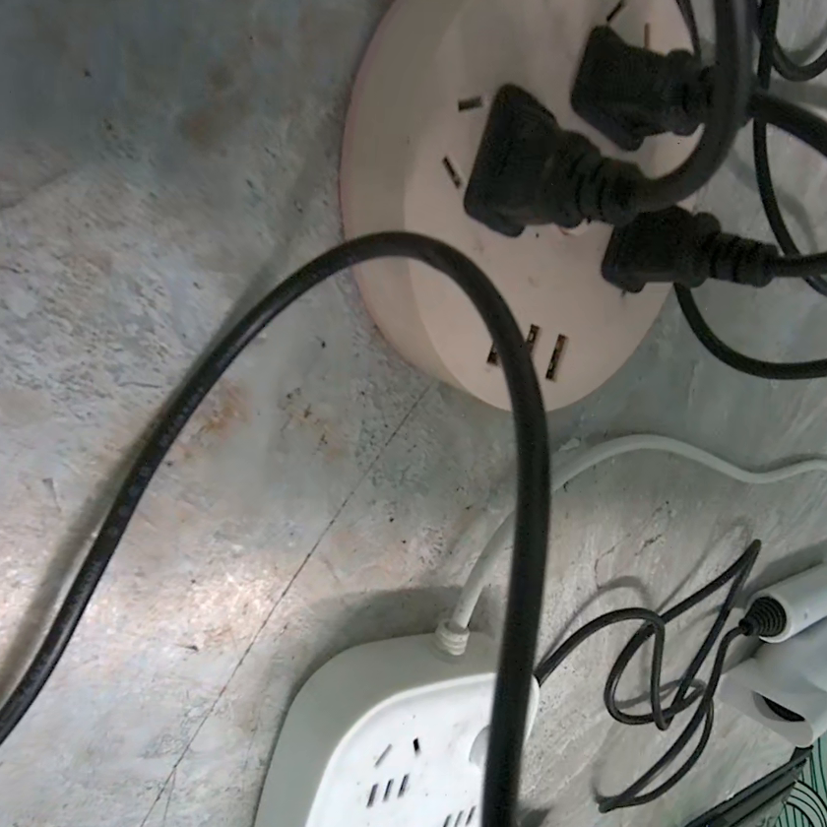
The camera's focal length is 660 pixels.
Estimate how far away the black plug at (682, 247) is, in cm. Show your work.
True size ≈ 4.5 cm
Edge pixels: (606, 251), (773, 244)
Apparent size = √((773 - 606)² + (251 - 244)²) = 167 px
Distance from the camera = focal length · true size / apparent size = 660 · 4.5 / 167 = 17.8 cm
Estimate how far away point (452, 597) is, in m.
0.248
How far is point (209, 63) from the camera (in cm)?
13.5
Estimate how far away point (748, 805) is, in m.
0.649
